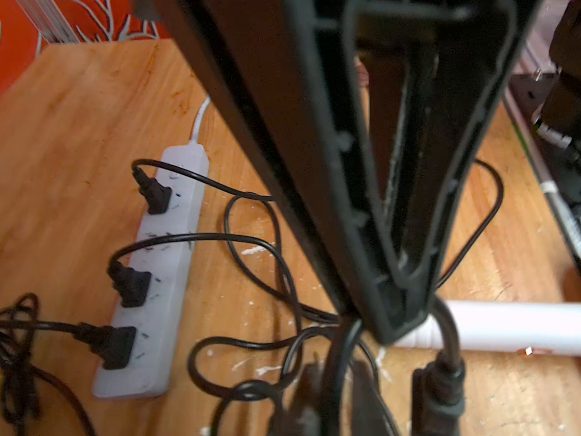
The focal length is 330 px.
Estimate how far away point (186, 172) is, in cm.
34.5
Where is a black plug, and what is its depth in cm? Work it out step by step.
Location: (132, 281)
Opposite edges: (121, 303), (130, 268)
Size in pixels = sqrt((130 - 121)**2 + (303 - 268)**2) = 36 px
Real size ~ 3.0 cm
Depth = focal length * real size / size in pixels = 330 * 3.0 / 36 = 27.5 cm
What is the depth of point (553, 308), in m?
0.241
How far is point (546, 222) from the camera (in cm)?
32.2
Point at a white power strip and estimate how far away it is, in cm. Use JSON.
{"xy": [142, 379], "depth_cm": 24.2}
